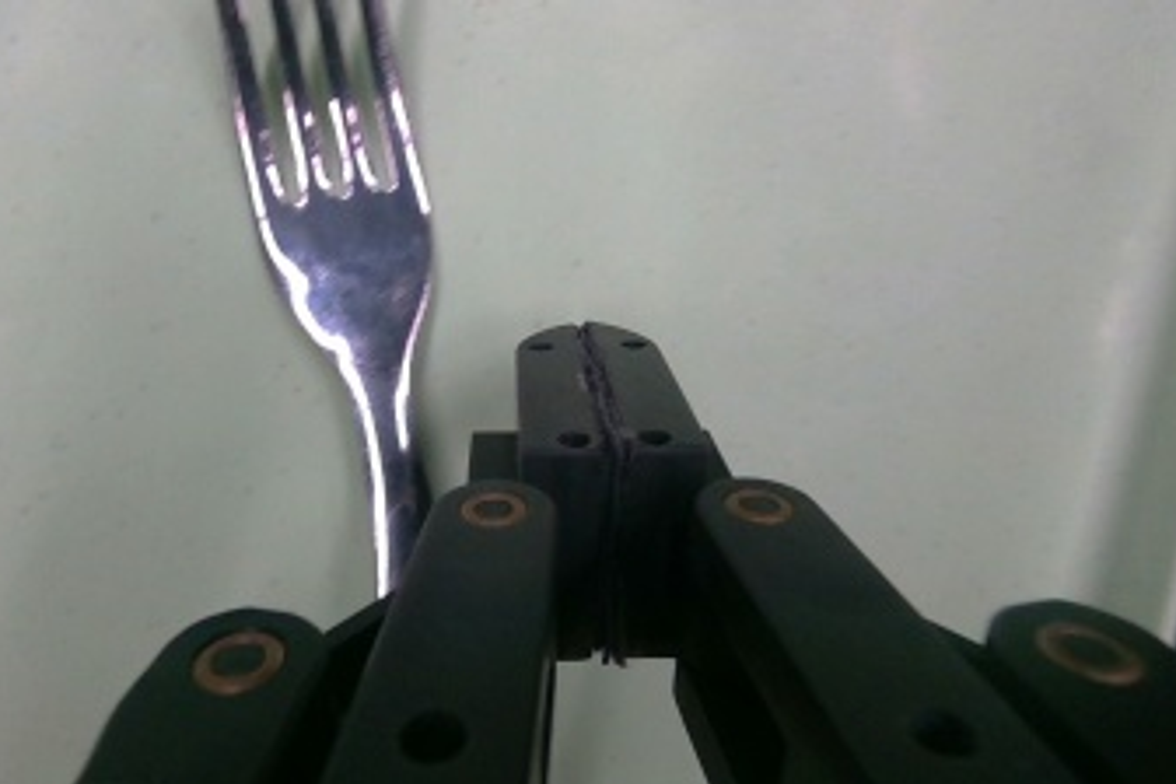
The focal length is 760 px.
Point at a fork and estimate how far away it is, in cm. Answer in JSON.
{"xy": [341, 201], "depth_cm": 11.0}
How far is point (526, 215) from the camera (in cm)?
11.5
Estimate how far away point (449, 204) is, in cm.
11.3
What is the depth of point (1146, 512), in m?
0.12
